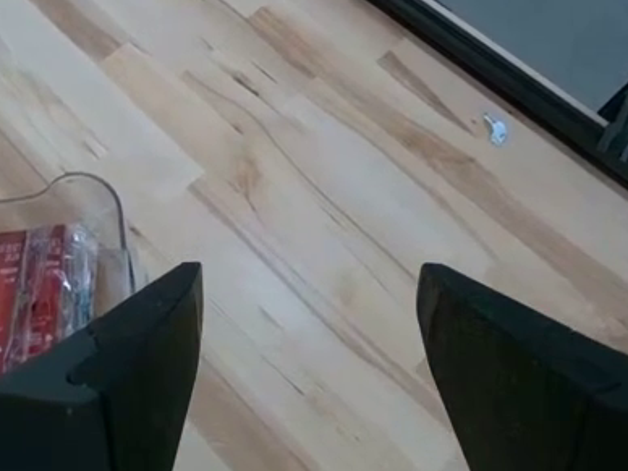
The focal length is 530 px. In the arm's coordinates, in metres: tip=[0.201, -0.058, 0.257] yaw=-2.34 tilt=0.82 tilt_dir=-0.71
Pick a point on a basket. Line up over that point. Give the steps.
Basket: pixel (89, 203)
Where the gripper would land: (308, 404)
Offset right in the image ≈ -0.167 m
Offset up in the image ≈ 0.147 m
Image right, in the arm's axes = (cos(yaw), sin(yaw)) = (cos(-2.34), sin(-2.34)) = (-0.696, -0.718)
Image up, in the arm's axes = (-sin(yaw), cos(yaw)) = (0.718, -0.696)
Move = offset right × image right + offset up × image up = -0.167 × (-0.696, -0.718) + 0.147 × (0.718, -0.696) = (0.222, 0.018) m
Goal = tip + move = (0.201, -0.058) + (0.222, 0.018) = (0.423, -0.040) m
Distance to move = √(0.222² + 0.018²) = 0.223 m
Lined up already (within 0.02 m)? 0.223 ≥ 0.02, so no
